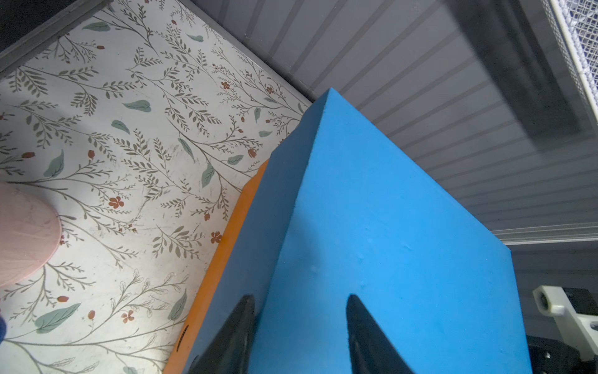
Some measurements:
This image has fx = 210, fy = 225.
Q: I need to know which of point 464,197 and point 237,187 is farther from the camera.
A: Point 464,197
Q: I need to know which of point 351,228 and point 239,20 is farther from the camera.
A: Point 239,20
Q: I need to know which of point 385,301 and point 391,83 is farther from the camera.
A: Point 391,83
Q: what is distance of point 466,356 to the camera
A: 0.170 meters
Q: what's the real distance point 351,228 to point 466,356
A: 0.148 meters
